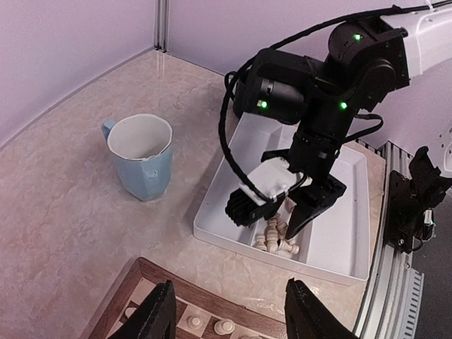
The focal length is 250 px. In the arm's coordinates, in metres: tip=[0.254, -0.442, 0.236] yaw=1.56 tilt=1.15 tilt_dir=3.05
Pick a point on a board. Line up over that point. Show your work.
Board: at (196, 301)
Going straight down, the gripper lands at: (200, 325)
Gap right in the picture ≈ -0.005 m
Gap up in the picture ≈ 0.029 m
Picture right, in the arm's axes = (cos(yaw), sin(yaw)) = (cos(1.56), sin(1.56)) = (0.011, 1.000)
Picture up, in the arm's axes = (-sin(yaw), cos(yaw)) = (-1.000, 0.011)
Move = gap right × picture right + gap up × picture up = -0.005 × (0.011, 1.000) + 0.029 × (-1.000, 0.011) = (-0.029, -0.005) m
Target = tip + move = (0.254, -0.442) + (-0.029, -0.005) = (0.225, -0.447) m
Distance to move = √((-0.029)² + (-0.005)²) = 0.029 m
Lined up already (within 0.02 m)? 0.029 ≥ 0.02, so no
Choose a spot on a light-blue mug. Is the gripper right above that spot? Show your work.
Light-blue mug: at (138, 139)
Going straight down, the gripper lands at: (200, 325)
Gap right in the picture ≈ -0.101 m
Gap up in the picture ≈ 0.227 m
Picture right, in the arm's axes = (cos(yaw), sin(yaw)) = (cos(1.56), sin(1.56)) = (0.011, 1.000)
Picture up, in the arm's axes = (-sin(yaw), cos(yaw)) = (-1.000, 0.011)
Move = gap right × picture right + gap up × picture up = -0.101 × (0.011, 1.000) + 0.227 × (-1.000, 0.011) = (-0.228, -0.099) m
Target = tip + move = (0.254, -0.442) + (-0.228, -0.099) = (0.026, -0.541) m
Distance to move = √((-0.228)² + (-0.099)²) = 0.249 m
Lined up (within 0.02 m)? 0.249 ≥ 0.02, so no
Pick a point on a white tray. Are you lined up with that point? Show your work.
White tray: at (335, 244)
Going straight down, the gripper lands at: (200, 325)
Gap right in the picture ≈ 0.212 m
Gap up in the picture ≈ 0.118 m
Picture right, in the arm's axes = (cos(yaw), sin(yaw)) = (cos(1.56), sin(1.56)) = (0.011, 1.000)
Picture up, in the arm's axes = (-sin(yaw), cos(yaw)) = (-1.000, 0.011)
Move = gap right × picture right + gap up × picture up = 0.212 × (0.011, 1.000) + 0.118 × (-1.000, 0.011) = (-0.116, 0.213) m
Target = tip + move = (0.254, -0.442) + (-0.116, 0.213) = (0.138, -0.229) m
Distance to move = √((-0.116)² + 0.213²) = 0.243 m
Lined up (within 0.02 m)? 0.243 ≥ 0.02, so no
